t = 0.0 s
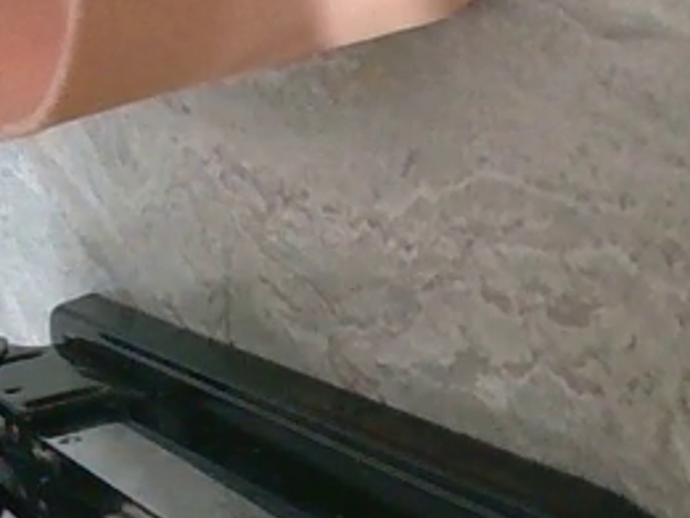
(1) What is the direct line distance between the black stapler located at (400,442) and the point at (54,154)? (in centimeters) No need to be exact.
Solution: I'd say 12 centimetres.
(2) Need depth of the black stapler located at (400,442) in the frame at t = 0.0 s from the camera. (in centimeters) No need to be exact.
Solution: The depth is 12 centimetres.
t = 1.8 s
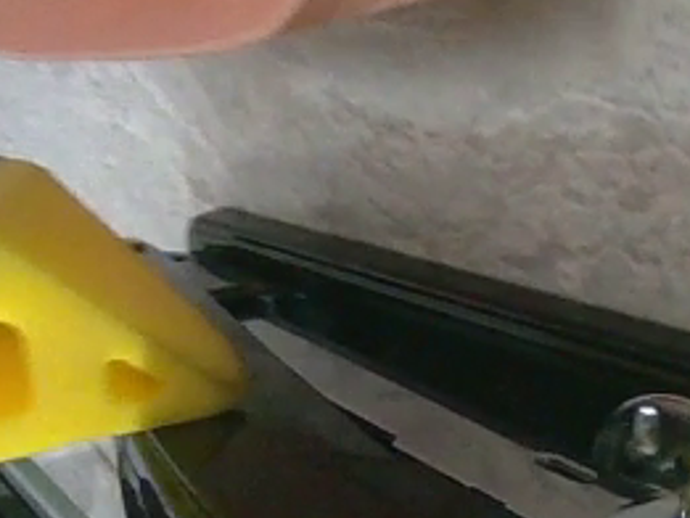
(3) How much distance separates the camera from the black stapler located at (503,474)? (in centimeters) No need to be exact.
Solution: The black stapler located at (503,474) sits about 12 centimetres away.
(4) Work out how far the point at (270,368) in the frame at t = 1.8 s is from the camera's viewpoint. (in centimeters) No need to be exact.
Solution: Looks like 13 centimetres.
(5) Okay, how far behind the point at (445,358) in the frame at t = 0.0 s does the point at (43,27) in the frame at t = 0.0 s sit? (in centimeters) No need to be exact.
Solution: 6 centimetres, approximately.
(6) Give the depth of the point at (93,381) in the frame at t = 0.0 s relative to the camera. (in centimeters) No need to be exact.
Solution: Depth: 17 centimetres.
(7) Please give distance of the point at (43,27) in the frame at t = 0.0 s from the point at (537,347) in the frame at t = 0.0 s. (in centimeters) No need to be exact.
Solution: About 11 centimetres, straight-line.
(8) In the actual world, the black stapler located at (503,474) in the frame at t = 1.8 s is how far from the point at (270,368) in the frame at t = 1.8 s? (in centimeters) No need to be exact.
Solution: It comes to 3 centimetres.
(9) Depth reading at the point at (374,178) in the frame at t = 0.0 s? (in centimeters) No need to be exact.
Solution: It's roughly 12 centimetres from the lens.
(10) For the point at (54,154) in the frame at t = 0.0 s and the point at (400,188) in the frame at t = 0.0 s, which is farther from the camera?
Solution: My answer is the point at (54,154) in the frame at t = 0.0 s.
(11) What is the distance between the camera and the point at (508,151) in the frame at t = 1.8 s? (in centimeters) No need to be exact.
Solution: Somewhere near 15 centimetres.
